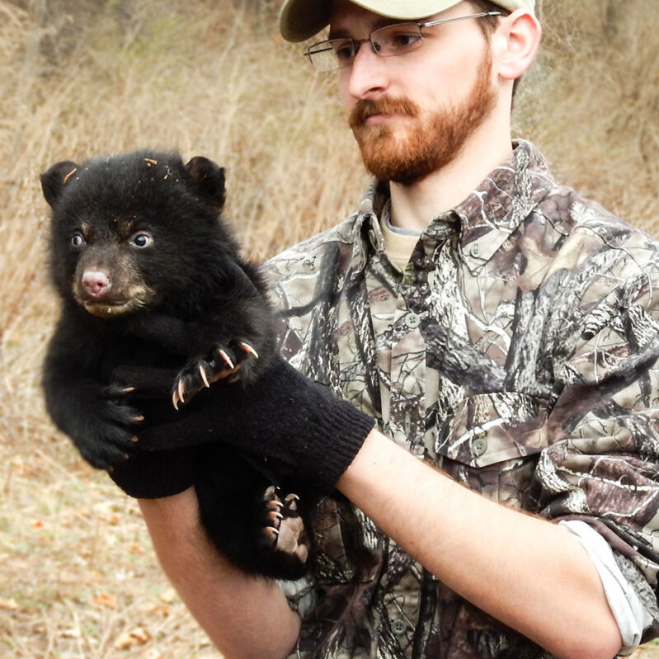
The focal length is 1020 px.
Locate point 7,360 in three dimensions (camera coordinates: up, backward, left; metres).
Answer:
(-0.20, -6.68, 2.13)

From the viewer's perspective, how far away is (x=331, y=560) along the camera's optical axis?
256 centimetres

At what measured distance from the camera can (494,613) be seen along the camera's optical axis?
2.08 metres

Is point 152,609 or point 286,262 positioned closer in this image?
point 286,262

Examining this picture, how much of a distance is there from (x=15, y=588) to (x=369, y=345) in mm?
3733

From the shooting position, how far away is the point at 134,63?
10.9 m

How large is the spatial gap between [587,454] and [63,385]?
1.23m

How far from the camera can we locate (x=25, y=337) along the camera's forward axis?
22.9 feet

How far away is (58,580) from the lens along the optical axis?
5.61 meters

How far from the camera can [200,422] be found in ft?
7.39

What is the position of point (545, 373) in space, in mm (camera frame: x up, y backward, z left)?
(-97, -2279, -482)

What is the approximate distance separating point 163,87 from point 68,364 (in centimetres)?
763

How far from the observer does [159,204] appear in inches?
102

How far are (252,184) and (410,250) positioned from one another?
5.30 meters

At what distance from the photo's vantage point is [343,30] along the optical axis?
9.07ft

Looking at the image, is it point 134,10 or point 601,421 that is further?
point 134,10

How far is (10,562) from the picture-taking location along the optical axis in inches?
225

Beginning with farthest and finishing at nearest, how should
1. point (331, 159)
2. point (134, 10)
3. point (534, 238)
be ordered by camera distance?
point (134, 10), point (331, 159), point (534, 238)

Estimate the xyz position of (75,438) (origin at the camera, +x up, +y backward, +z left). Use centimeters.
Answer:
(-24, -228, 57)

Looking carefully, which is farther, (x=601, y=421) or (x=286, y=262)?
(x=286, y=262)

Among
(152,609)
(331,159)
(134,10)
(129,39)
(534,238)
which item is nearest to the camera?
(534,238)

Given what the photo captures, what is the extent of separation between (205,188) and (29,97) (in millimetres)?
7141

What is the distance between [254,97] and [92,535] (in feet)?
15.4
